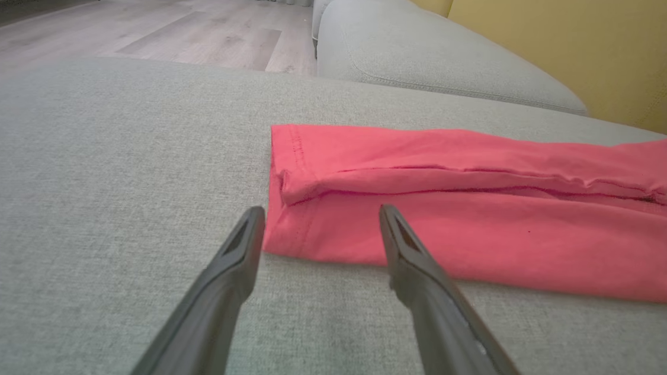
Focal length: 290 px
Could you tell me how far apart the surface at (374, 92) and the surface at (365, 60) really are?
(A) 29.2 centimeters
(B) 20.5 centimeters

(A)

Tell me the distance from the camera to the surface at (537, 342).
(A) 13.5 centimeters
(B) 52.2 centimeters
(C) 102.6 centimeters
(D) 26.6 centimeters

(A)

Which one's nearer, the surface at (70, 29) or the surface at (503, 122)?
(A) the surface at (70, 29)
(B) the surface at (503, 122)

(B)

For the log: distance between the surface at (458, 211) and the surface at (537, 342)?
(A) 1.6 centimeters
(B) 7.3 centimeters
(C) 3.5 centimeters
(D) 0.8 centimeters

(B)

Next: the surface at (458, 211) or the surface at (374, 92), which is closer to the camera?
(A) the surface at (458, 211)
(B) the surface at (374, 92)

(A)

